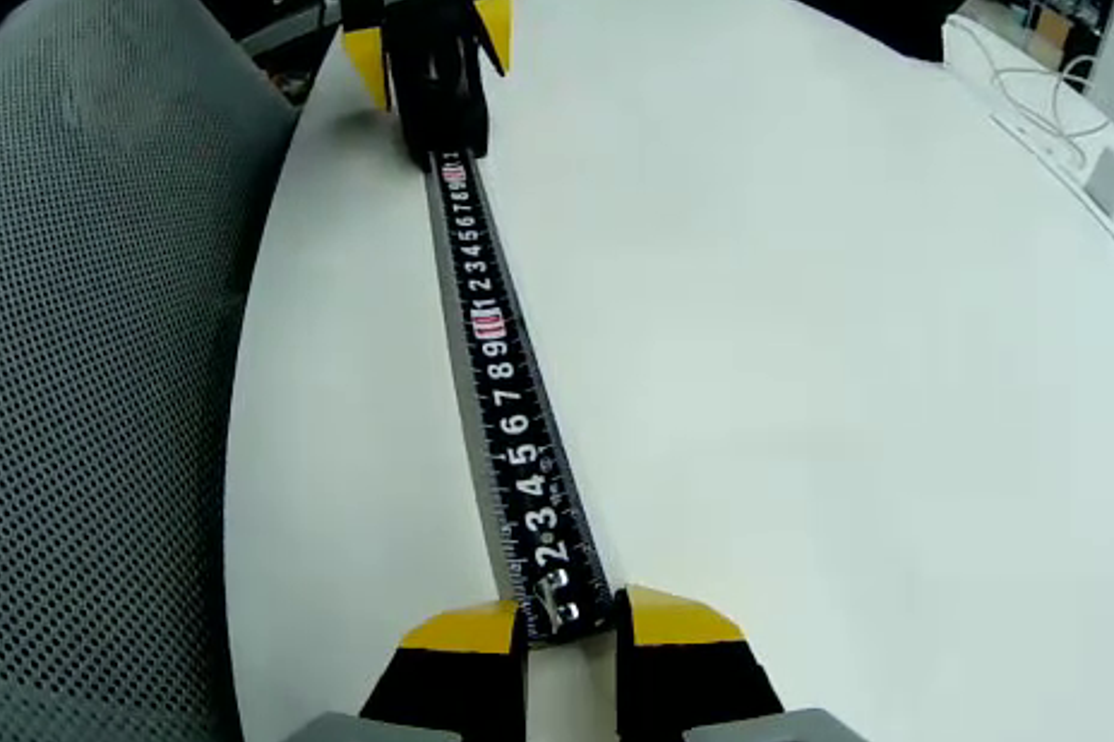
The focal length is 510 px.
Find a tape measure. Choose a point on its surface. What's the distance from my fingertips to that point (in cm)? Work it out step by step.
Where the fingertips would meet: pixel (571, 592), depth ≈ 12.5 cm
Tape measure: pixel (529, 495), depth ≈ 13.8 cm
Forward = object depth − fingertip depth = 13.8 − 12.5 = 1.3 cm
Right of the fingertips ≈ -1.1 cm
Down from the fingertips ≈ -2.4 cm
Distance = √(forward² + right² + down²) = √(1.3² + (-1.1)² + (-2.4)²) = 2.9 cm
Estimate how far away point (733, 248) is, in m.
0.205
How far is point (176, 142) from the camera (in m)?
0.203
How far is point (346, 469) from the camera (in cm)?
15.6
